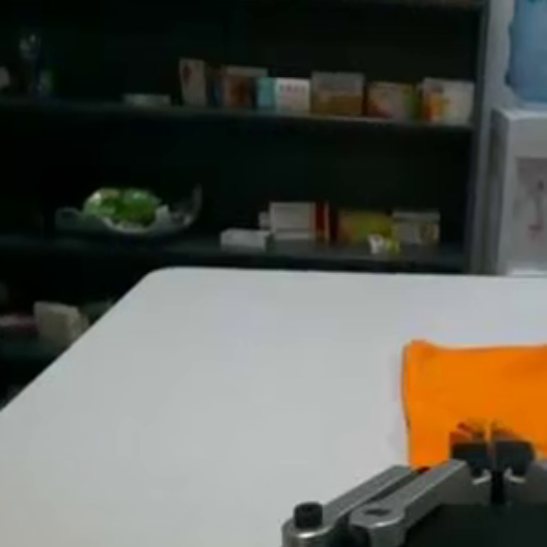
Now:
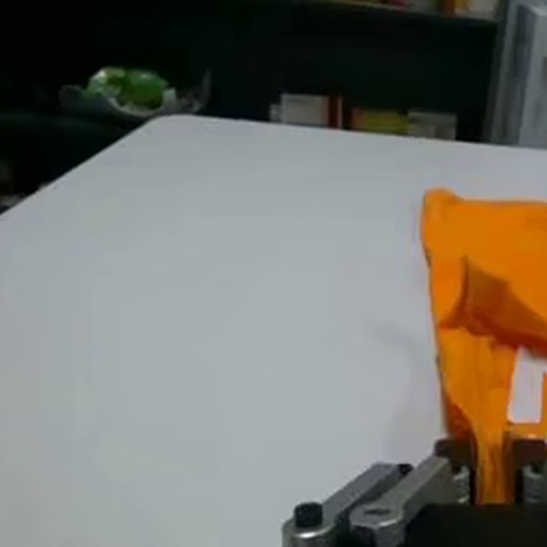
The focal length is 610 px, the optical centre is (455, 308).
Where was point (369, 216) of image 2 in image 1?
[353, 374]
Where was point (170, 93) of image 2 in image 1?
[163, 209]
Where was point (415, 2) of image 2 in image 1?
[393, 113]
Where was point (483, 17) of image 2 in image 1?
[459, 123]
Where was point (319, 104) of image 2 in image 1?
[306, 210]
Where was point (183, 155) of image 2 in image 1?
[175, 316]
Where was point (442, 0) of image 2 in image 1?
[419, 109]
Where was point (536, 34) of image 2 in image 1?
[510, 137]
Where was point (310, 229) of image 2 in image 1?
[297, 396]
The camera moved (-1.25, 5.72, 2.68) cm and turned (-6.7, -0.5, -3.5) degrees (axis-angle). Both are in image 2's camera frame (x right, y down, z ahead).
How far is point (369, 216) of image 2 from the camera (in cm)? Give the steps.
In image 1: (353, 374)
Lens distortion: small
Corrected for the turn = (353, 374) rotated by (6.7, 0.5, 3.5) degrees = (357, 296)
Shift in y = 296 - 216 = 80 px
Pixels from centre = 296 - 308 = -12 px
Depth = (focal length · move down - pixels from centre · move ahead) / shift = (610 · 5.72 - (-12) · 2.68) / 80 = (3489.2 - (-32.16)) / 80 = 3521.36 / 80 = 44.0 cm
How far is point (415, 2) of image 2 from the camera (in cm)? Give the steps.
In image 1: (393, 113)
Lens distortion: small
Corrected for the turn = (393, 113) rotated by (6.7, 0.5, 3.5) degrees = (410, 28)
Shift in y = 28 - 2 = 26 px
Pixels from centre = 28 - 308 = -280 px
Depth = (focal length · move down - pixels from centre · move ahead) / shift = (610 · 5.72 - (-280) · 2.68) / 26 = (3489.2 - (-750.4)) / 26 = 4239.6 / 26 = 163.1 cm
